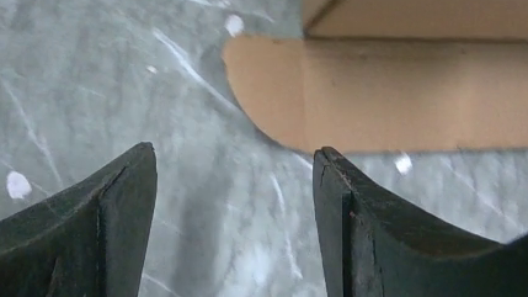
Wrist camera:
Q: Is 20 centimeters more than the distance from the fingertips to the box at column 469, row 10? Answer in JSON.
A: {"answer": true}
